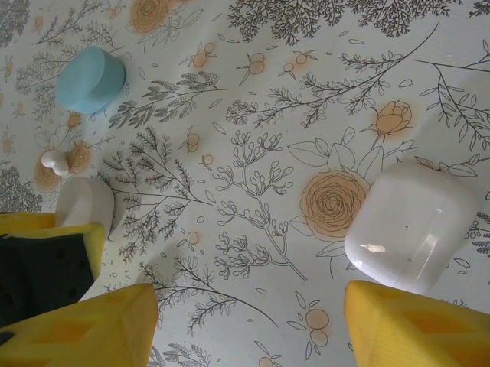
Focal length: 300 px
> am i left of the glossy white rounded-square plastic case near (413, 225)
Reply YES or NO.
YES.
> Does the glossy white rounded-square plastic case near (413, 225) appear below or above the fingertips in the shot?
The glossy white rounded-square plastic case near (413, 225) appears above the fingertips in the shot.
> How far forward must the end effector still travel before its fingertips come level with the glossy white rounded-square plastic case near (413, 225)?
45 mm along the approach axis.
